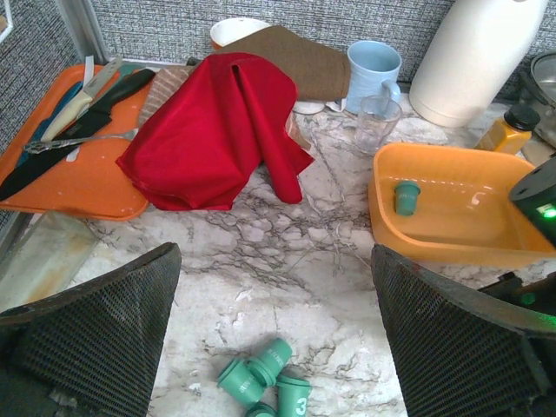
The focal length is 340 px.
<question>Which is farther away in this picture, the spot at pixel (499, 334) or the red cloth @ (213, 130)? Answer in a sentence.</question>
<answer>Comparing the red cloth @ (213, 130) and the spot at pixel (499, 334), the more distant object is the red cloth @ (213, 130).</answer>
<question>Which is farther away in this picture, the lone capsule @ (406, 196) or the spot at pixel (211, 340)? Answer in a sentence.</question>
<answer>Comparing the spot at pixel (211, 340) and the lone capsule @ (406, 196), the more distant object is the lone capsule @ (406, 196).</answer>
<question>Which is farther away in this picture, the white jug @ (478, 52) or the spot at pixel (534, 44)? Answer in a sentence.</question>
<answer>Comparing the spot at pixel (534, 44) and the white jug @ (478, 52), the more distant object is the spot at pixel (534, 44).</answer>
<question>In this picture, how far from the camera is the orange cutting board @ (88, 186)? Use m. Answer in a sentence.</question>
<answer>The camera sees the orange cutting board @ (88, 186) at a depth of 0.465 m.</answer>
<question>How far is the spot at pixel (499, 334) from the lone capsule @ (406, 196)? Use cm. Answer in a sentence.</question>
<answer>The segment joining the spot at pixel (499, 334) and the lone capsule @ (406, 196) has a length of 42.8 cm.</answer>
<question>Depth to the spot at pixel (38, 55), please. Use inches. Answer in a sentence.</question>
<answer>The camera sees the spot at pixel (38, 55) at a depth of 20.5 in.</answer>
